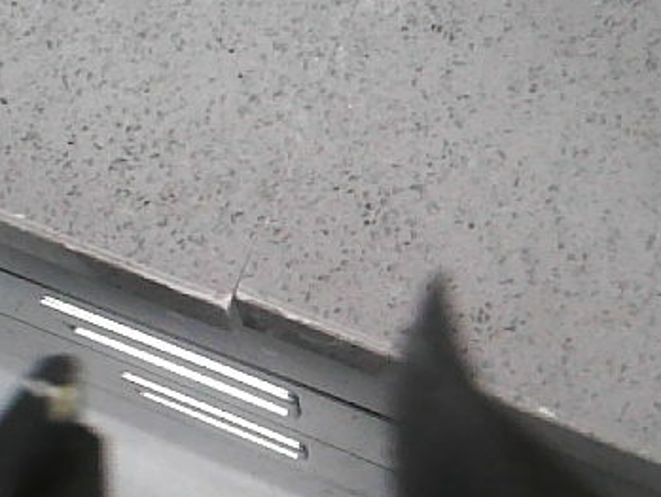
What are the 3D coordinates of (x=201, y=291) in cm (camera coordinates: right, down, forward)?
(-4.0, 1.3, 29.2)

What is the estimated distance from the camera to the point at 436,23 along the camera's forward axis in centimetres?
32.2

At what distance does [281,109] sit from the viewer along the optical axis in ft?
1.023

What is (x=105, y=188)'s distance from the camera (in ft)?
0.991

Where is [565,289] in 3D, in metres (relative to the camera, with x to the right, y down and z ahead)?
(0.070, 0.012, 0.294)

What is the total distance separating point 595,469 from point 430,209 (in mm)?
95

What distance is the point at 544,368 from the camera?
0.286m

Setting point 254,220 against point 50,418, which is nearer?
point 50,418

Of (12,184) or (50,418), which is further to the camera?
(12,184)

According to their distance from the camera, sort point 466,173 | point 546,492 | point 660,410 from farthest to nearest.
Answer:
point 466,173, point 660,410, point 546,492

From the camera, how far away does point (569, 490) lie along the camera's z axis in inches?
3.35

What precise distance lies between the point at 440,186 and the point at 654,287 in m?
0.068

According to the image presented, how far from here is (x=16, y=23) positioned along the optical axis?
1.053 feet

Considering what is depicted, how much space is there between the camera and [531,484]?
0.085 m

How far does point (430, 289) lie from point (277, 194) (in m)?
0.057

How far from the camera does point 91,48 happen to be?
12.53 inches

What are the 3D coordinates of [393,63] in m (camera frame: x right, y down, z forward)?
(0.021, -0.063, 0.317)

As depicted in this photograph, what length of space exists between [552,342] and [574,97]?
8.2 centimetres

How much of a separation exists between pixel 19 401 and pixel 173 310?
0.722 ft

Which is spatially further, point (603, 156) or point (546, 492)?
point (603, 156)

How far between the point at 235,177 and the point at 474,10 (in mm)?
102

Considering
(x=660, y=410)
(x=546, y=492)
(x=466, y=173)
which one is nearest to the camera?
(x=546, y=492)

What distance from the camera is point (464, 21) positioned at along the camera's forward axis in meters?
0.323
